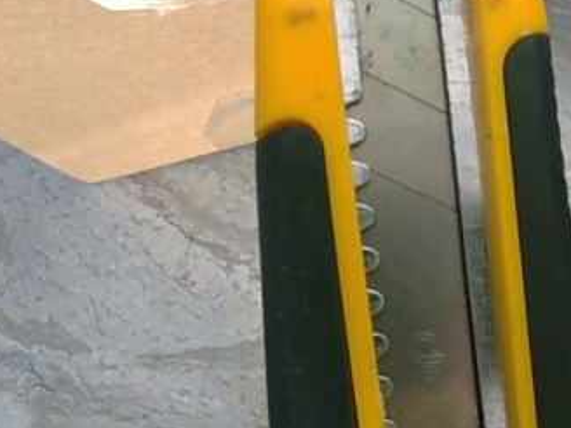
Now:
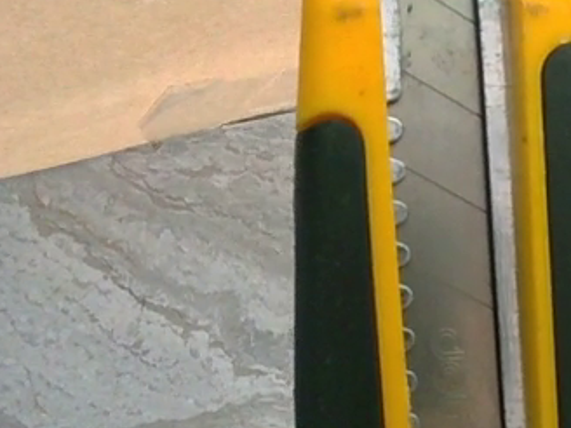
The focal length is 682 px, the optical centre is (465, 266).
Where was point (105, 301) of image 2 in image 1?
[158, 237]
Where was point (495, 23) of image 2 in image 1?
moved
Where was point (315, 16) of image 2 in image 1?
moved
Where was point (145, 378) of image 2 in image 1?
[191, 308]
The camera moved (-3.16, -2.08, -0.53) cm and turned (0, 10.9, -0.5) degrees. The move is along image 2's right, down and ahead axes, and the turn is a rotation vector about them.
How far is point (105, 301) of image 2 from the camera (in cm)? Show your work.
In image 1: (158, 237)
Lens distortion: small
Corrected for the turn = (158, 237) rotated by (0, -10.9, 0.5) degrees = (-15, 230)
Disparity in x = -15 - 105 = -120 px
Pixels from centre = -15 - 465 = -480 px
Depth = (focal length * move right - pixels from centre * move ahead) / disparity = (682 * (-3.16) - (-480) * (-0.53)) / (-120) = (-2155.12 - 254.4) / (-120) = -2409.52 / (-120) = 20.1 cm
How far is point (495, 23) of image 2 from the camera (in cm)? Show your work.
In image 1: it moved, so can't triangulate
Estimated depth ~ 8.0 cm
